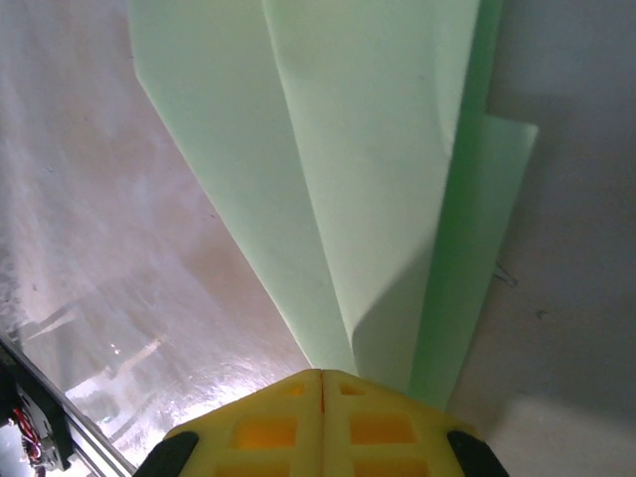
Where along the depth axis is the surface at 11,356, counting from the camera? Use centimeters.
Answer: About 34.1 cm.
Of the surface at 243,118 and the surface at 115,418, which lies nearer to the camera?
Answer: The surface at 243,118.
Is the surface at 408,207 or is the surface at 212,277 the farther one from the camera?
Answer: The surface at 212,277.
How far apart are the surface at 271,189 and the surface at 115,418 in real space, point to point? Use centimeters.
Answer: About 20.3 cm.
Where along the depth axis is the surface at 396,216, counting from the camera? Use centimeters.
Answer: About 7.8 cm.
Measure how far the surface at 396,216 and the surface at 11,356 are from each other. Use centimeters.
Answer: About 40.2 cm.
